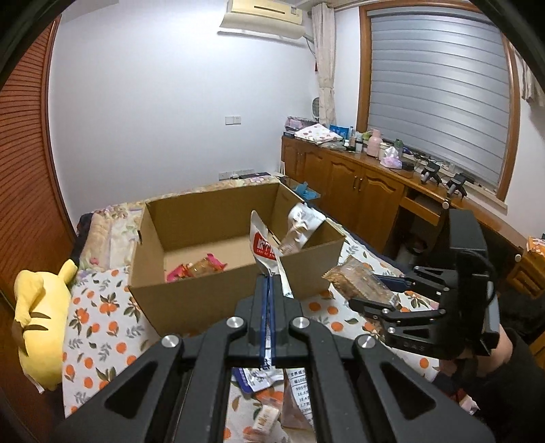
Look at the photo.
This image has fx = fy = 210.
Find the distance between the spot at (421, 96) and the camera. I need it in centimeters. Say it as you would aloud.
one hundred nine centimetres

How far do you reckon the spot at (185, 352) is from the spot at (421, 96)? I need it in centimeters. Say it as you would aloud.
one hundred ninety-two centimetres

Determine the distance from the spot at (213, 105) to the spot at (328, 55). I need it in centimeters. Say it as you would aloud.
one hundred twenty-eight centimetres

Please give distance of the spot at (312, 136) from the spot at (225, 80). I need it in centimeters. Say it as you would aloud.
one hundred one centimetres

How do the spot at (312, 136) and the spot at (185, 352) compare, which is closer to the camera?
the spot at (185, 352)

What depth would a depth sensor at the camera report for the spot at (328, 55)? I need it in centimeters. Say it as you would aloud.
one hundred fifty-two centimetres

